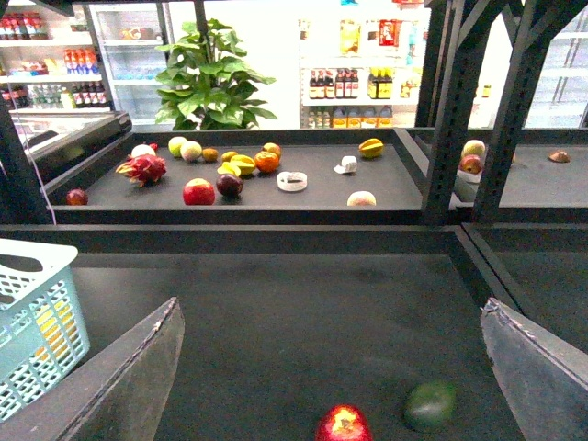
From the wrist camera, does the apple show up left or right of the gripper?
right
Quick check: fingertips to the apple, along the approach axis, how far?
19.0 centimetres
